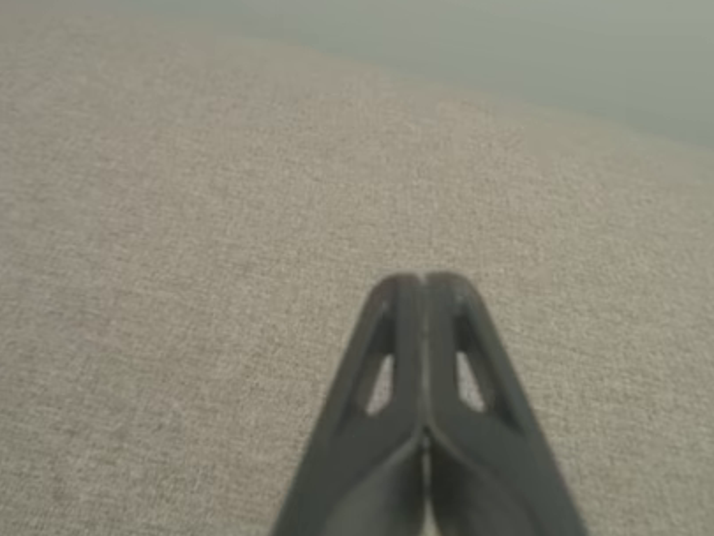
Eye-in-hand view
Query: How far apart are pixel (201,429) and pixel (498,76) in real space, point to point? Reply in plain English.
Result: It comes to 62.1 cm.
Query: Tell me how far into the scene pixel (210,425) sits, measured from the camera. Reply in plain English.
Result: Somewhere near 25.8 cm.
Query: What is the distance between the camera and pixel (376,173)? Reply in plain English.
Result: I'd estimate 39.3 cm.
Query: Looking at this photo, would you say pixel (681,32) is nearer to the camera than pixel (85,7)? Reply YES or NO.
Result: NO
